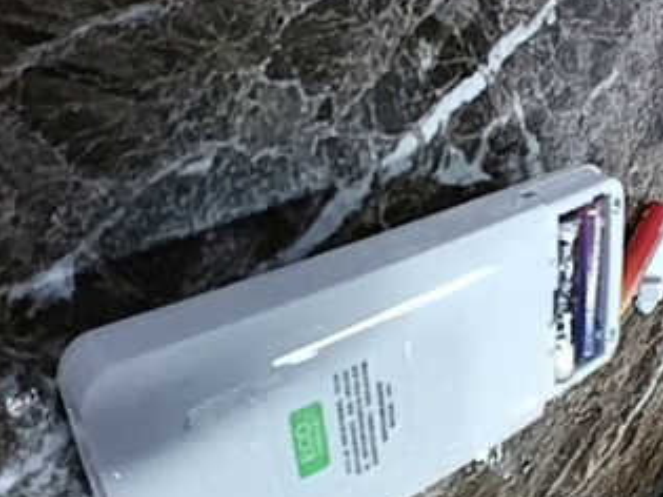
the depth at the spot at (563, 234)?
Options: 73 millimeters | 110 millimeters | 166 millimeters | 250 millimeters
166 millimeters
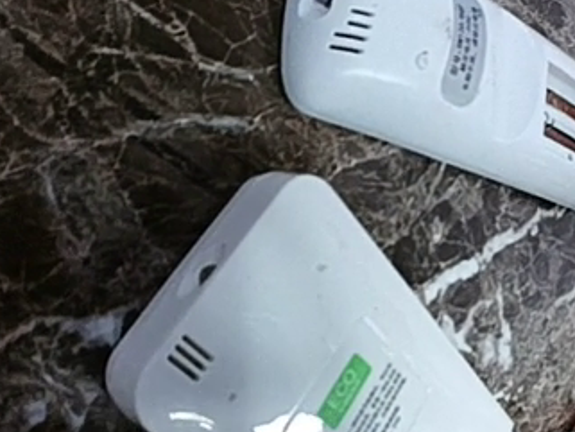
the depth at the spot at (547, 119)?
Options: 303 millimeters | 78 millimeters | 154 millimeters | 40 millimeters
154 millimeters
